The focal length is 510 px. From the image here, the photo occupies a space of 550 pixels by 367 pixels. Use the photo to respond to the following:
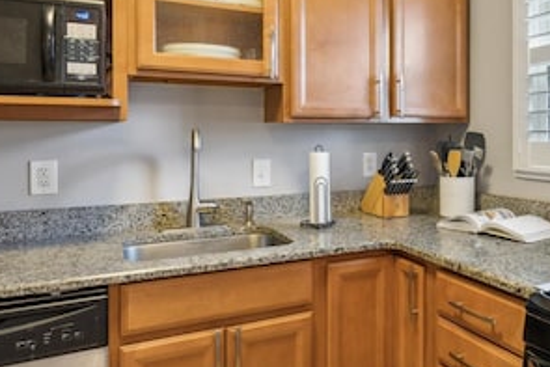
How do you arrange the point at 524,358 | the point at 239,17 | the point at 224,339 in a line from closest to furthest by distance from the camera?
the point at 524,358 < the point at 224,339 < the point at 239,17

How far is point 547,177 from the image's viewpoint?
1786 mm

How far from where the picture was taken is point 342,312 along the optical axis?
1.77m

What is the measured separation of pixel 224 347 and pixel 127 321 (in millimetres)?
291

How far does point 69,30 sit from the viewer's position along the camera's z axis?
167 centimetres

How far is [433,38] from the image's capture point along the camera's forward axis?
7.01 feet

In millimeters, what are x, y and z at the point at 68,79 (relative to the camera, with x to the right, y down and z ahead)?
(-595, -325, 1687)

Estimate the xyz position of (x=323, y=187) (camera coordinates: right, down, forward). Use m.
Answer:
(0.21, 0.01, 2.05)

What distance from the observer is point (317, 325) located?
1753 millimetres

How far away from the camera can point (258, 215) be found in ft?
7.42

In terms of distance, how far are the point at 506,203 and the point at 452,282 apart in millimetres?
687

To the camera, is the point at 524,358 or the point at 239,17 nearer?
the point at 524,358

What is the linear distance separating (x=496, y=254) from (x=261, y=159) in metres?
1.12

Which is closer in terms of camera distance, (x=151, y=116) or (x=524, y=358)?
(x=524, y=358)

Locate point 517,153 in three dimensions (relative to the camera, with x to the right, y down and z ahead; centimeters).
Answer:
(99, -12, 192)

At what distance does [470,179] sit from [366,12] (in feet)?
2.75

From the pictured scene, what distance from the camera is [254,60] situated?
1.94m

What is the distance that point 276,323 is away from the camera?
5.59 ft

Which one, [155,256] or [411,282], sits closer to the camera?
[411,282]

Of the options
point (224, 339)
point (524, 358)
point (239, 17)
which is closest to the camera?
point (524, 358)

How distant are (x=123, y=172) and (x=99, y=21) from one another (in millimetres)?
628

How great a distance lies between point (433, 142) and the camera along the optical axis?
2.51 meters

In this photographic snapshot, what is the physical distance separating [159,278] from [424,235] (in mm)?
878
